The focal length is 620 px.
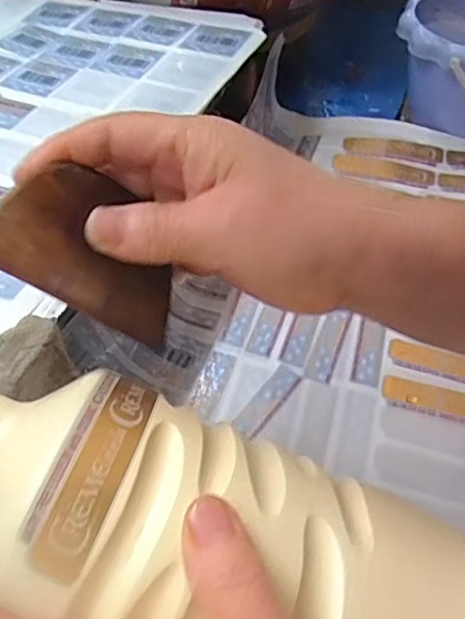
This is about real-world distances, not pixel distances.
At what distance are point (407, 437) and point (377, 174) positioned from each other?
0.862 feet

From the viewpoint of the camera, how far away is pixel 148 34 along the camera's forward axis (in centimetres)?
49.2

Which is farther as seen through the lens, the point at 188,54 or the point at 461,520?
the point at 188,54

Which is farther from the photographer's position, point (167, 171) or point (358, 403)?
point (358, 403)

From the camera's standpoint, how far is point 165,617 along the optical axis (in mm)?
196

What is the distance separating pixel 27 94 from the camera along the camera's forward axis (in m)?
0.44

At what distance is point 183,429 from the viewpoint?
239mm

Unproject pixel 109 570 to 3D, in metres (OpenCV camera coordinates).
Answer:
(-0.040, 0.083, 0.203)

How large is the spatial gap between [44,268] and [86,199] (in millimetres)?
33

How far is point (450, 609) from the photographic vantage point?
227 mm

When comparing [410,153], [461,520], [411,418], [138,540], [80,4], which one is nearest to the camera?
[138,540]

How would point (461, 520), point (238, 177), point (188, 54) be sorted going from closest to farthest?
point (238, 177)
point (461, 520)
point (188, 54)

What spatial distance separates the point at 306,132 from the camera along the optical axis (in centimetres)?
61.7

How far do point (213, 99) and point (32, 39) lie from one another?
0.18m

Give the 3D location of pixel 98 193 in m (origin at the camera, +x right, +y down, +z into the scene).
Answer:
(-0.053, -0.046, 0.244)

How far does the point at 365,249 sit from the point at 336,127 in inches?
16.15

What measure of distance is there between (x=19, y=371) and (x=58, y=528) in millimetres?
75

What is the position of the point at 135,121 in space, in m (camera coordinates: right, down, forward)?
(-0.038, -0.073, 0.237)

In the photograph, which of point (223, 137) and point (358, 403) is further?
point (358, 403)

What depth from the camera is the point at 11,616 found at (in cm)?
20.6

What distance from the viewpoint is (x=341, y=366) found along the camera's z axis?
439mm

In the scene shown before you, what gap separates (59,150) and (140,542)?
14.4 centimetres

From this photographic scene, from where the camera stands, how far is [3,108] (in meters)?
0.43
